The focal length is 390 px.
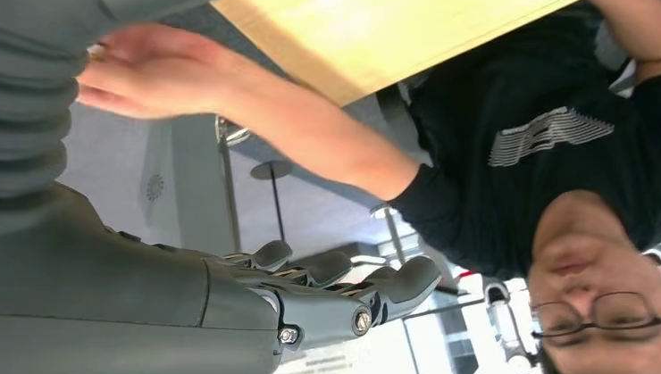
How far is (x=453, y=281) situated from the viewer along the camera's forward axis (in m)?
3.329

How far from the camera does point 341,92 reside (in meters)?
0.553

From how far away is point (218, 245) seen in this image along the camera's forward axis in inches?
51.25

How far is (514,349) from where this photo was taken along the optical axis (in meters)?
1.634

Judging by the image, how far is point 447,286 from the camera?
331.8 cm

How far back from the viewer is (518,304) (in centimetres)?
169.0
